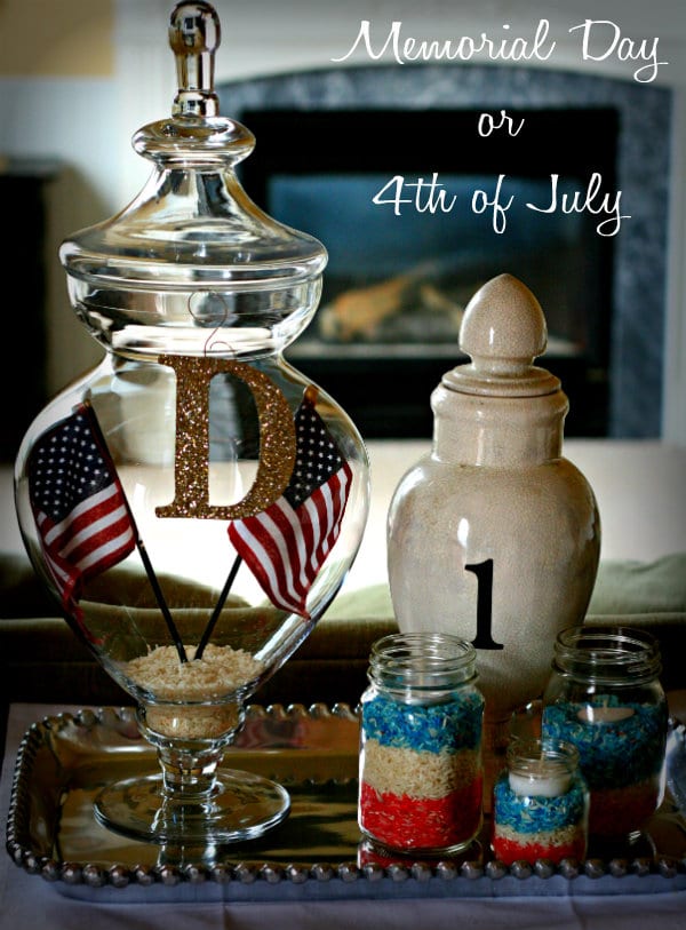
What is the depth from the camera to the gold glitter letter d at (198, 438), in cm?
151.5
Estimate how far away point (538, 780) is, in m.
1.446
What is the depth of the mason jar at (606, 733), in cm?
151.4
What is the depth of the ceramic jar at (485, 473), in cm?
159.8
